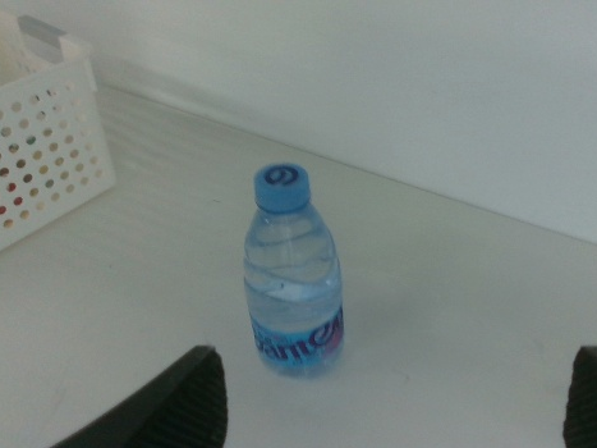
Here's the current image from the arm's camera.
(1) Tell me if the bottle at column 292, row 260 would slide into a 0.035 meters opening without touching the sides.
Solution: No.
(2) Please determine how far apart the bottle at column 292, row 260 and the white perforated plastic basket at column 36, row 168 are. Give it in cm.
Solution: 29.9 centimeters.
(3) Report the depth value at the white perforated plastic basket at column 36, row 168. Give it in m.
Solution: 0.497 meters.
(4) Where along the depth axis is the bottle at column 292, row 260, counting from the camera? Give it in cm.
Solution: 33.2 centimeters.
